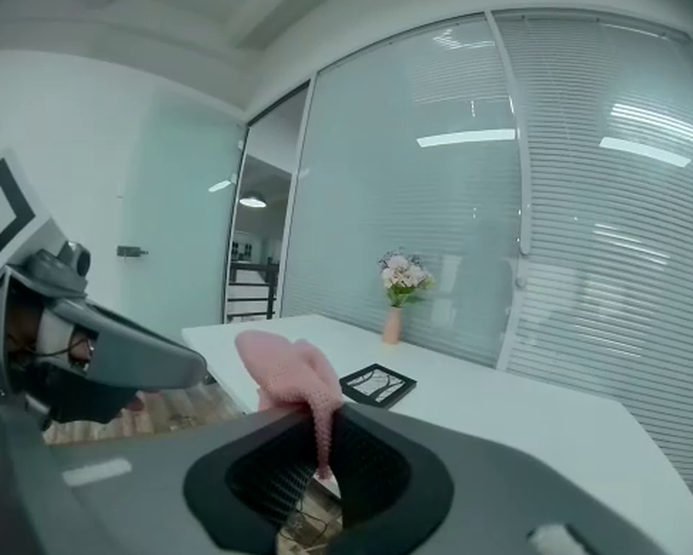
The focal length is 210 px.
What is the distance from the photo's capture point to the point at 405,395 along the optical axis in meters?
0.39

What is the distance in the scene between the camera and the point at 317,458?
8.9 cm

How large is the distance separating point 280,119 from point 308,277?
145.1 centimetres

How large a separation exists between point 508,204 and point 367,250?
53.4 cm

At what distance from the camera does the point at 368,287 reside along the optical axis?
87.9 centimetres

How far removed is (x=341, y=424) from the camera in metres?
0.09

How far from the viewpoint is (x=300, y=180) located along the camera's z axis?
3.826 ft

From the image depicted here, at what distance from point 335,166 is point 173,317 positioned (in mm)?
1672

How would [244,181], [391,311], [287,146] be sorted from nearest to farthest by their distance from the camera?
[391,311], [287,146], [244,181]

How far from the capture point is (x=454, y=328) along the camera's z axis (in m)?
0.68

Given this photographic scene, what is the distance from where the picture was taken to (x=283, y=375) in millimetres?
103

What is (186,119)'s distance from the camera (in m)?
1.29

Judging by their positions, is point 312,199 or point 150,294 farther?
point 150,294

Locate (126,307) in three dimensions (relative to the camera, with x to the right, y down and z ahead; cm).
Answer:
(-162.7, 19.1, 111.9)

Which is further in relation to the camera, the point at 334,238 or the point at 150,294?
the point at 150,294

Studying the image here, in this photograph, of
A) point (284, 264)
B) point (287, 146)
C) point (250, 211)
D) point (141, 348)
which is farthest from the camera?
point (250, 211)

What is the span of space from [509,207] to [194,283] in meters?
2.05

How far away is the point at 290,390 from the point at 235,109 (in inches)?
96.35

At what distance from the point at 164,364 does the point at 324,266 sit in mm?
937

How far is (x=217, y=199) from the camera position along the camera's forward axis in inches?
64.50

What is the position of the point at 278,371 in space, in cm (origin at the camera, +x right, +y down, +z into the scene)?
(-3.6, 5.1, 10.5)

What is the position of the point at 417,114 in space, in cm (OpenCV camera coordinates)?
(30.0, -67.0, 77.2)

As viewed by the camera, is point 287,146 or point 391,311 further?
point 287,146
